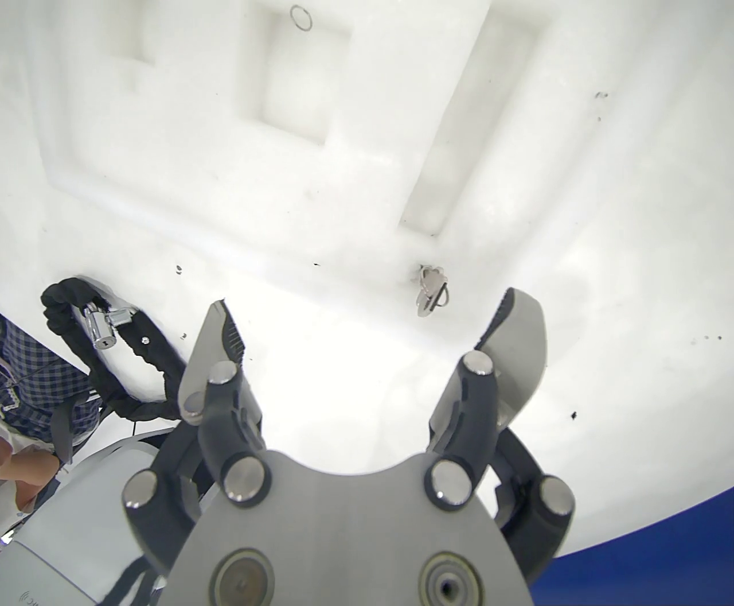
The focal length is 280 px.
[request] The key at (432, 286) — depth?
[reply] 141 millimetres
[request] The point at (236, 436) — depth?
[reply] 69 millimetres
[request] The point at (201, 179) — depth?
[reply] 156 millimetres
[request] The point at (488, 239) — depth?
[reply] 134 millimetres
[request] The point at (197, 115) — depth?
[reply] 140 millimetres
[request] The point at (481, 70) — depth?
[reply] 106 millimetres
